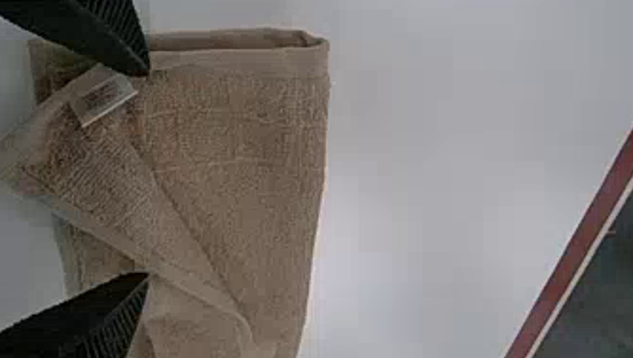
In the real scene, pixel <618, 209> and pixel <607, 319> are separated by 1403 mm, point to point.
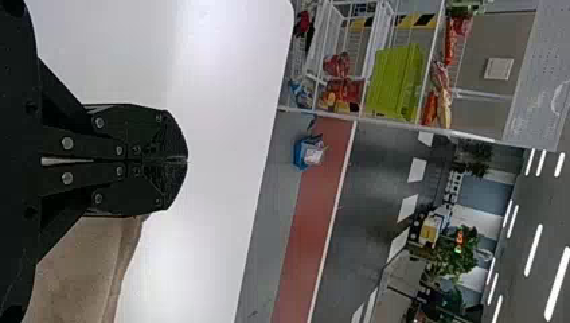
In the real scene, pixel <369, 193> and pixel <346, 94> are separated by 2745 mm, point to point.
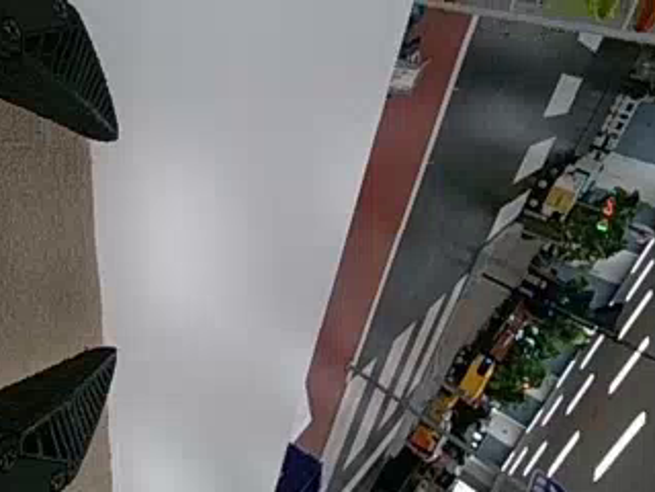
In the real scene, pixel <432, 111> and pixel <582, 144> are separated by 8397 mm, point to point.
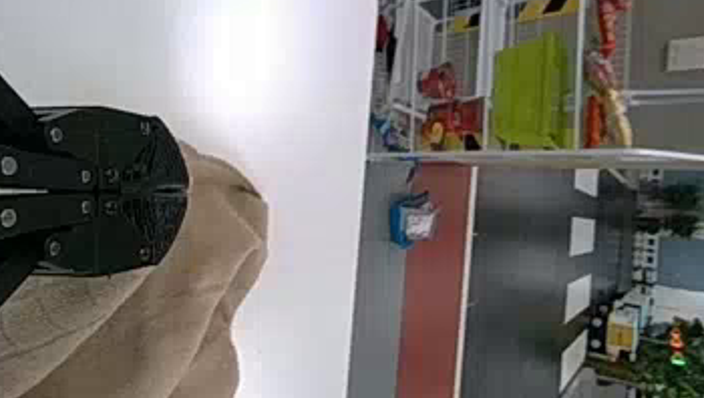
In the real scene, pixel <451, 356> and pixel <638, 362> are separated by 6709 mm, point to point.
